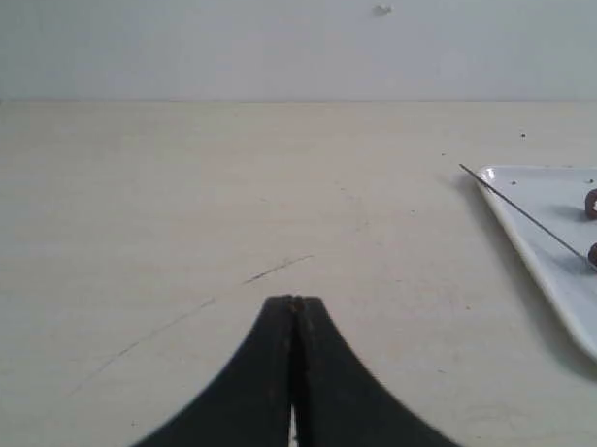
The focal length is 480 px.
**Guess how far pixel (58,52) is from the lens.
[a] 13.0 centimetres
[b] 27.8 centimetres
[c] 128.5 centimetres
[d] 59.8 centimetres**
[d] 59.8 centimetres

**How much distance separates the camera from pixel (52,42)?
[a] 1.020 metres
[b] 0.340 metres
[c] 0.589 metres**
[c] 0.589 metres

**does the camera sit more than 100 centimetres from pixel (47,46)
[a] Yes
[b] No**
[b] No

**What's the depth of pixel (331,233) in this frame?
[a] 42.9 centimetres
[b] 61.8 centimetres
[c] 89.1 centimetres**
[a] 42.9 centimetres

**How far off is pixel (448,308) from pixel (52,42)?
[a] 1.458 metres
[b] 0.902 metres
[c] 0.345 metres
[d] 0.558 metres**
[d] 0.558 metres

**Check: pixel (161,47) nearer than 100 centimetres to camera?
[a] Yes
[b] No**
[a] Yes

